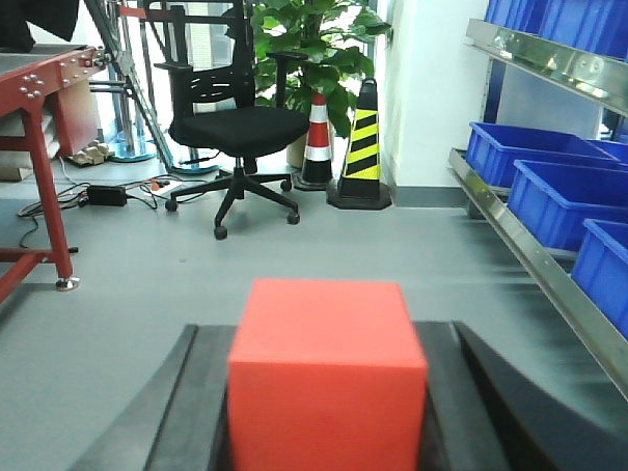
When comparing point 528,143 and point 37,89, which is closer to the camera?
point 37,89

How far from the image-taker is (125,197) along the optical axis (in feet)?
8.443

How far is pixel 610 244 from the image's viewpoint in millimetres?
1201

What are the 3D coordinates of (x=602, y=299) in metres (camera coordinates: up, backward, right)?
(-0.152, -1.228, 0.687)

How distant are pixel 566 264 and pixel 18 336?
170.1cm

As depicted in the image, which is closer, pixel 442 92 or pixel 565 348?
pixel 565 348

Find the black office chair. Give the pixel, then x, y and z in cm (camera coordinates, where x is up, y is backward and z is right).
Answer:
[240, 126], at (48.1, -222.1, -32.2)

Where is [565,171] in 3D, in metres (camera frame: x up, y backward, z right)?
(0.211, -1.682, 0.827)

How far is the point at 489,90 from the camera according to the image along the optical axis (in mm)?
2224

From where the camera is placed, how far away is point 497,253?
2155 millimetres

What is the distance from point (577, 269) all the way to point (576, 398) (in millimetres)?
382

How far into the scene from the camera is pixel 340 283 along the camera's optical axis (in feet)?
0.345

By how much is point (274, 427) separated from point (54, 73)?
6.520ft

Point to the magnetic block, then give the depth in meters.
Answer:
[327, 384], 0.081 meters

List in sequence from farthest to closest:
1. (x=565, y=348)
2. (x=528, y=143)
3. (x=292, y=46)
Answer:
(x=292, y=46)
(x=528, y=143)
(x=565, y=348)

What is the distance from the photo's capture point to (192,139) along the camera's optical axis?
2214mm

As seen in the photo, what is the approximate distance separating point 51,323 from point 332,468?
188.8 cm

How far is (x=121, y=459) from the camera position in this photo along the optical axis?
0.076 m

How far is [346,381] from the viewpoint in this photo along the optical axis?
3.20 inches
